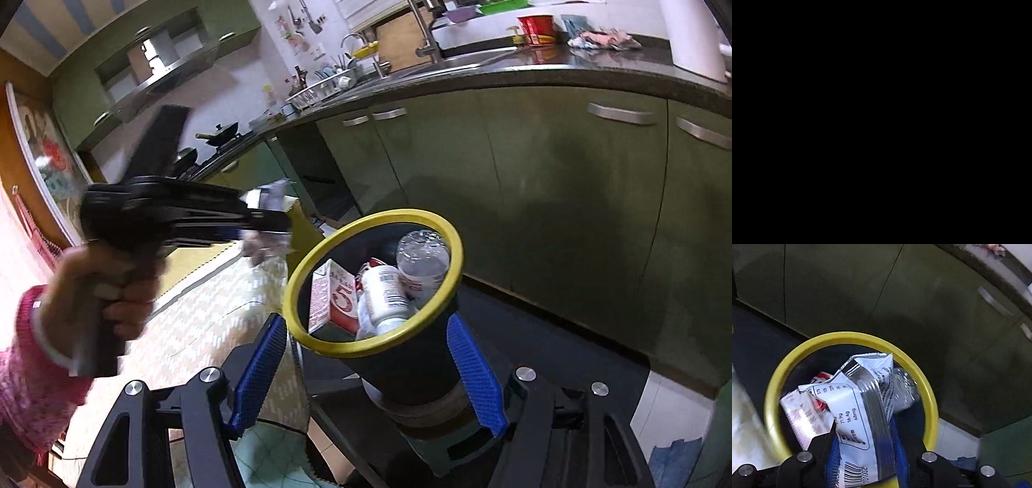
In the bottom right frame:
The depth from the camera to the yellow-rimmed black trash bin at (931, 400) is 28 centimetres.
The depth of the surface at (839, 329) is 83 centimetres.
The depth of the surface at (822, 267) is 60 centimetres.
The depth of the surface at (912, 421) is 30 centimetres.
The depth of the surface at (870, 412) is 12 centimetres.
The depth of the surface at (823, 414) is 23 centimetres.
